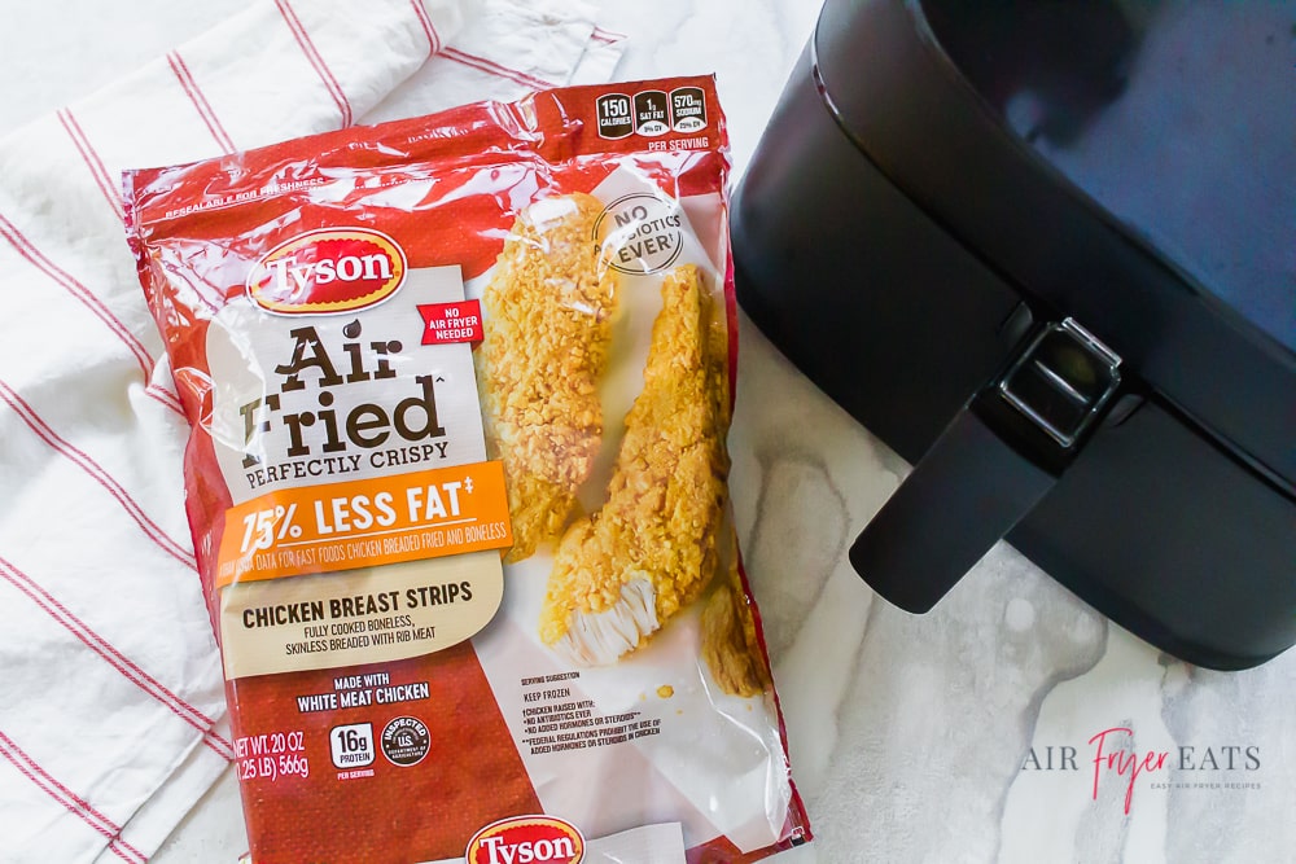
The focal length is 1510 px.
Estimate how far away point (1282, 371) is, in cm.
51.2
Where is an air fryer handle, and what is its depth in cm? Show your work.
Position in the image: (988, 466)
Edges: (879, 593), (1097, 340)
Size in pixels = √((1097 - 879)² + (593 - 340)²) = 334 px
True size ≈ 12.0 cm
Depth = focal length · true size / size in pixels = 1510 · 12.0 / 334 = 54.3 cm
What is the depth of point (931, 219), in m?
0.559
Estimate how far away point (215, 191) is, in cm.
67.0
